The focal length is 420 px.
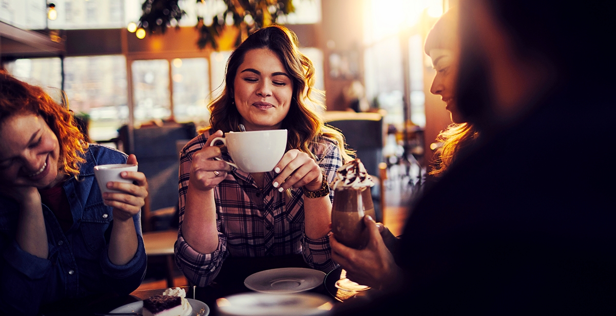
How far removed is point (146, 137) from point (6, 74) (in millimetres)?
2305

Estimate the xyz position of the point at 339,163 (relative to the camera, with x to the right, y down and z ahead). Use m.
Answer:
(0.10, 0.02, 1.42)

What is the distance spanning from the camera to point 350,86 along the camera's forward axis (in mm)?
9422

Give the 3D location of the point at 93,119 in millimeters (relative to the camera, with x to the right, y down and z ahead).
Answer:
(-5232, -946, 10227)

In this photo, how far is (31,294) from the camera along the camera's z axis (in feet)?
2.94

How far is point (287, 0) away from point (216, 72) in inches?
319

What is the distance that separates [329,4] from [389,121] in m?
3.34

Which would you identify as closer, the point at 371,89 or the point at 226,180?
the point at 226,180

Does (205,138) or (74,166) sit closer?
(74,166)

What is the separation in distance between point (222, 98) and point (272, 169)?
2.00 feet

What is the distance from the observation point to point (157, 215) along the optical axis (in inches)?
114

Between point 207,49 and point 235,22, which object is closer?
point 235,22

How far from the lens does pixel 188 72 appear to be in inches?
405

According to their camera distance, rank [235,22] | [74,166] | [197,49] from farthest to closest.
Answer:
[197,49] → [235,22] → [74,166]

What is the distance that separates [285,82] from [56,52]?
28.3 ft

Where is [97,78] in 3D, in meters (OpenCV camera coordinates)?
(-5.04, -1.91, 10.05)

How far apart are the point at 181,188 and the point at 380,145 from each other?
7.58ft

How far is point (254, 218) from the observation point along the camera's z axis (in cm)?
133

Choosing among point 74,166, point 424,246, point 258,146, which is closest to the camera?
point 424,246

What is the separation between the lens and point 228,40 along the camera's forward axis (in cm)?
970

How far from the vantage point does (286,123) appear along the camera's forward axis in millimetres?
1452

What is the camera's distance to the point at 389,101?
8555 millimetres

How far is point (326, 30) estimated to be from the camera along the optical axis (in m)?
9.92
